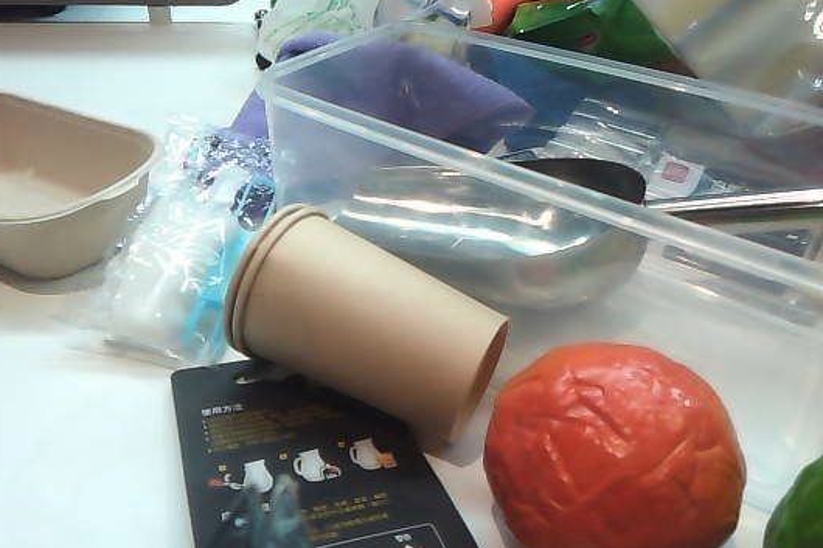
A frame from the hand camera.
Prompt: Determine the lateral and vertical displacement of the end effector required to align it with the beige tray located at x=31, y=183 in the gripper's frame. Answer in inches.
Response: Left 7.6 in, then down 4.4 in

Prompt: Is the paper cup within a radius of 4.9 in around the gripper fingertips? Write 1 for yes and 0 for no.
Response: 0

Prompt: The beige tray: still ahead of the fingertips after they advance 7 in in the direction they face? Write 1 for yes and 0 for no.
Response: 1

